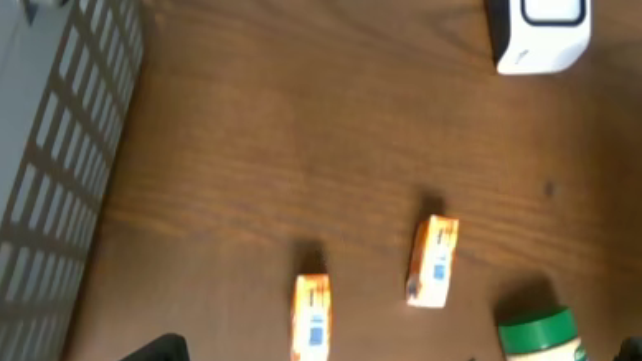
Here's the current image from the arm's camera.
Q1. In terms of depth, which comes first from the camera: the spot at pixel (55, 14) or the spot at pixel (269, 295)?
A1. the spot at pixel (55, 14)

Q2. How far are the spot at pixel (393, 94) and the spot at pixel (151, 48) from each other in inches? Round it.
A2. 9 in

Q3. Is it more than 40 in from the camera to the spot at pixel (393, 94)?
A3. no

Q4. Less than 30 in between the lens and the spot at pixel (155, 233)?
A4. yes

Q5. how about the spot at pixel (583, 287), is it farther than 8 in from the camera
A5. yes

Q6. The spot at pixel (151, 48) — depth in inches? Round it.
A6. 20 in

